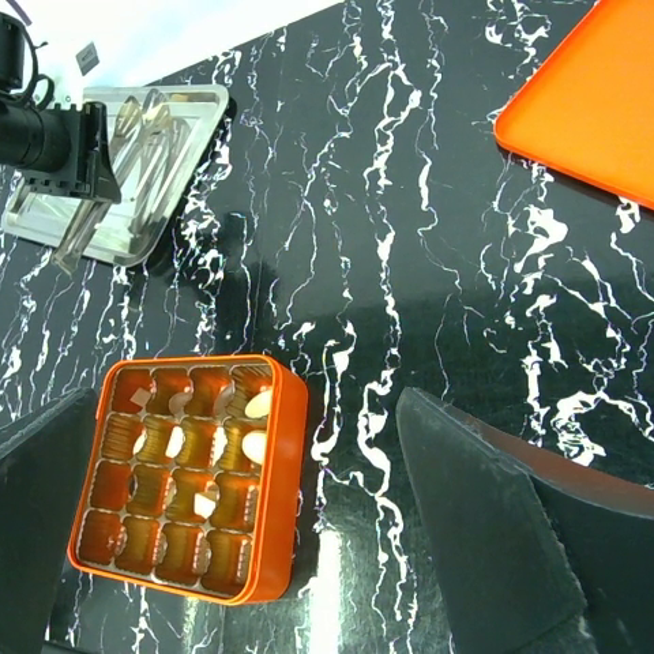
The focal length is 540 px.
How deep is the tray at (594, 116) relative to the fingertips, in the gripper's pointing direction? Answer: I'd say 12.5 in.
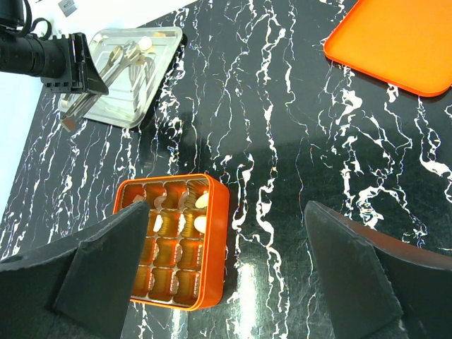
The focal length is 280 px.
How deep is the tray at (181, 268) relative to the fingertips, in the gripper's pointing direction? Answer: I'd say 2.8 in.
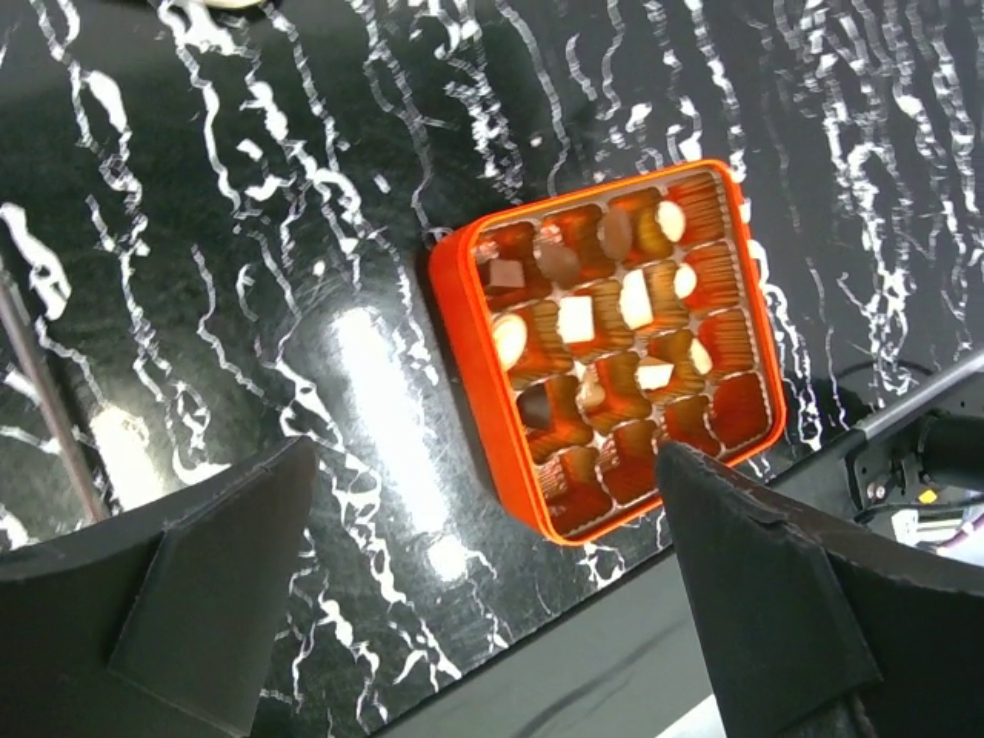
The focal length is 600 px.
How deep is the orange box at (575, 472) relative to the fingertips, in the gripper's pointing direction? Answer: I'd say 4.5 in.
